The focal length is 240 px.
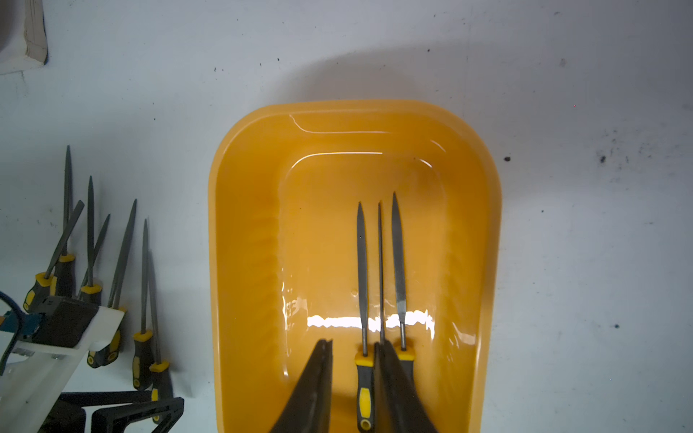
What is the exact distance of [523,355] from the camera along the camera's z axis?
18.3cm

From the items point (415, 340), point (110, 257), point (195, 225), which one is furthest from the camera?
point (110, 257)

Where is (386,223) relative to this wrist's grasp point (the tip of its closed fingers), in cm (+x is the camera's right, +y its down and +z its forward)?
(3.0, -4.5, 9.8)

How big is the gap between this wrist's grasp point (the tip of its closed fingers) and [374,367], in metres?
0.119

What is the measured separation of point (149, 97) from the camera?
23.3 centimetres

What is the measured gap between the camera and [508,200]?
17.5cm

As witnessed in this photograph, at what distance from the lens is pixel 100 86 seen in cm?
24.4

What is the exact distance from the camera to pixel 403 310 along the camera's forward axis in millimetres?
195

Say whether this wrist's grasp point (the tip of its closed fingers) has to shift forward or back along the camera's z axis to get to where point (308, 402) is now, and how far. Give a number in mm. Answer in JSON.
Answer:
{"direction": "back", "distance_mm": 30}

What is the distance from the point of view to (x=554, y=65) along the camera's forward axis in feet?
0.528

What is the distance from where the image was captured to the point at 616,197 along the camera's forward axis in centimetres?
16.1

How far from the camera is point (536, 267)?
0.575ft

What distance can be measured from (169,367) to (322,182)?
25.6 cm

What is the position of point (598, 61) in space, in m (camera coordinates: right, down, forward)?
(0.161, -0.092, 0.156)

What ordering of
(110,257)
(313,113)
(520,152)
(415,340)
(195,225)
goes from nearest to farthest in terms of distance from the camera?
(313,113), (520,152), (415,340), (195,225), (110,257)

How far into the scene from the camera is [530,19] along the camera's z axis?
16.1cm

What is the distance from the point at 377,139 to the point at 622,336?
21.4cm

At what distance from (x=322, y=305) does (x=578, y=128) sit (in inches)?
8.75

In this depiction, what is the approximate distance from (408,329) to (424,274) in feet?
0.149

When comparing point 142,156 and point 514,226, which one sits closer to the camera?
point 514,226

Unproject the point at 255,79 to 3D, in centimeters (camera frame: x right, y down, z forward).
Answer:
(-7.9, -10.8, 20.7)

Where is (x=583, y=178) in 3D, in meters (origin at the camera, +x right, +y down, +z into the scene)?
(0.159, -0.023, 0.164)

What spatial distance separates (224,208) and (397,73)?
153 mm

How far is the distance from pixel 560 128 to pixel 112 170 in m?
0.397

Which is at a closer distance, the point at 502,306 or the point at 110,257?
the point at 502,306

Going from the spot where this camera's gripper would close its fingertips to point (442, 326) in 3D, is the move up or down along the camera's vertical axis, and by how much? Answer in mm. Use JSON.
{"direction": "down", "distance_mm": 30}
